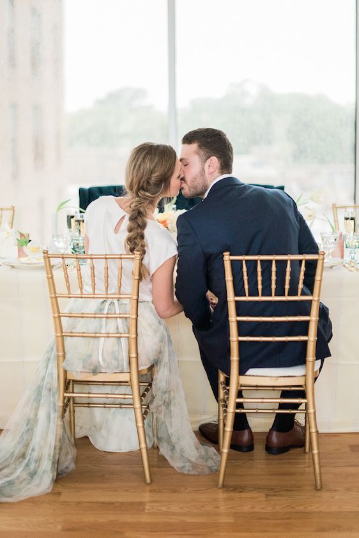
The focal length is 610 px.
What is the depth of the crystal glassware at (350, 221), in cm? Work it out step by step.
Opposite edges: (350, 208), (350, 234)
Actual size ≈ 12.8 cm
Apparent size = 234 - 208 = 26 px
Distance = focal length * actual size / apparent size = 610 * 12.8 / 26 = 300.3 cm
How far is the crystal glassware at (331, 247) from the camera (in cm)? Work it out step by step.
Opposite edges: (328, 232), (328, 259)
Actual size ≈ 12.5 cm
Apparent size = 259 - 232 = 27 px
Distance = focal length * actual size / apparent size = 610 * 12.5 / 27 = 282.4 cm
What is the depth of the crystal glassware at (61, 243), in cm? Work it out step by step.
Opposite edges: (49, 248), (71, 248)
Actual size ≈ 10.5 cm
Apparent size = 71 - 49 = 22 px
Distance = focal length * actual size / apparent size = 610 * 10.5 / 22 = 291.1 cm
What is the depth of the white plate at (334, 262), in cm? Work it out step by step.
Opposite edges: (323, 264), (342, 262)
Actual size ≈ 8.3 cm
Apparent size = sqrt((342 - 323)^2 + (264 - 262)^2) = 19 px
Distance = focal length * actual size / apparent size = 610 * 8.3 / 19 = 266.5 cm
